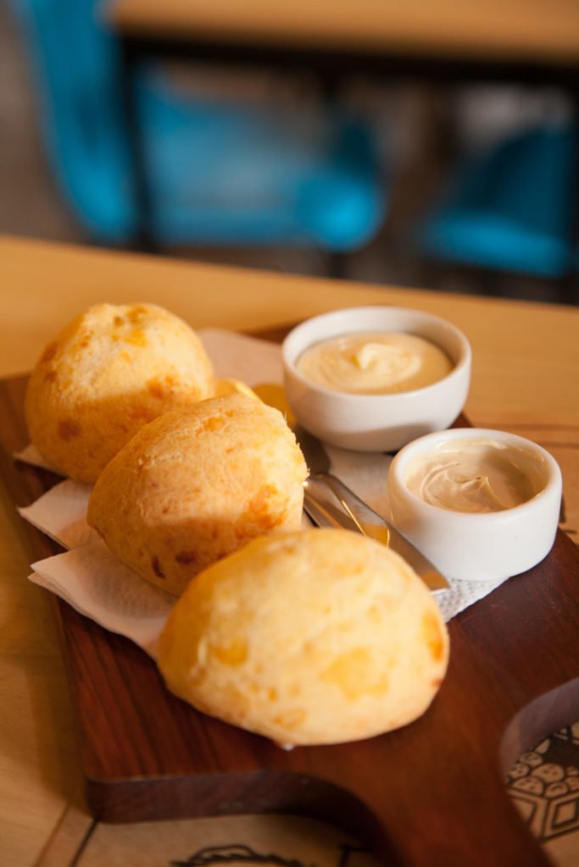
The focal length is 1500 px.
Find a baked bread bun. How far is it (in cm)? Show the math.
Pixel: (308, 638)
Opposite edges: (159, 638), (446, 638)
Apparent span = 446 - 159 = 287 px
Real span ≈ 8.0 cm
Depth = focal length × real span / apparent span = 1500 × 8.0 / 287 = 41.8 cm
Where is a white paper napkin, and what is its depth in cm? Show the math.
Pixel: (132, 592)
Opposite edges: (35, 568), (389, 457)
Apparent span = √((389 - 35)² + (568 - 457)²) = 371 px
Real span ≈ 12.3 cm
Depth = focal length × real span / apparent span = 1500 × 12.3 / 371 = 49.7 cm
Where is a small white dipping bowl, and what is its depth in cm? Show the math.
Pixel: (375, 408)
Opposite edges: (286, 388), (470, 377)
Apparent span = √((470 - 286)² + (388 - 377)²) = 184 px
Real span ≈ 6.8 cm
Depth = focal length × real span / apparent span = 1500 × 6.8 / 184 = 55.4 cm
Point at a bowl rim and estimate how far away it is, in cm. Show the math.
Pixel: (373, 310)
Opposite edges: (281, 351), (470, 353)
Apparent span = √((470 - 281)² + (353 - 351)²) = 189 px
Real span ≈ 7.1 cm
Depth = focal length × real span / apparent span = 1500 × 7.1 / 189 = 56.3 cm
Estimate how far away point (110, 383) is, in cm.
51.8
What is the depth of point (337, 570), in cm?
42.5
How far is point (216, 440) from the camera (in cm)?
47.2
